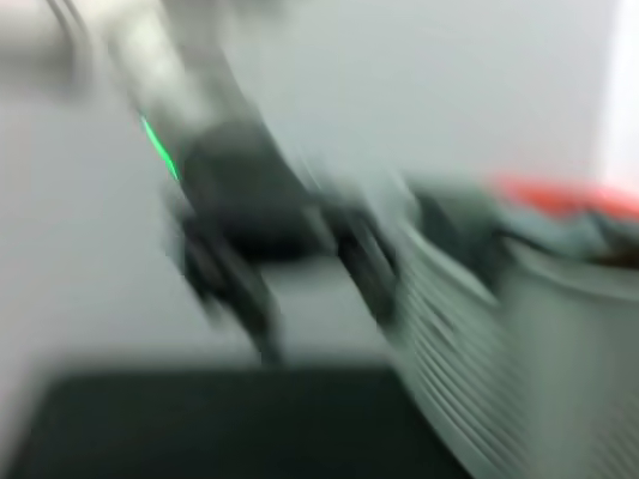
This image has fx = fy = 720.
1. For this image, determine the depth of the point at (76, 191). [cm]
69.7 cm
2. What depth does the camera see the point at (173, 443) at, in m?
0.568 m
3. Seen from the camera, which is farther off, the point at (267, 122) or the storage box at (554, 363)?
the point at (267, 122)
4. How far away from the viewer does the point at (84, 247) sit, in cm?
71.1 cm
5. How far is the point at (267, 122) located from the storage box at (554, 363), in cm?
38.5 cm
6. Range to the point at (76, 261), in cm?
71.4 cm
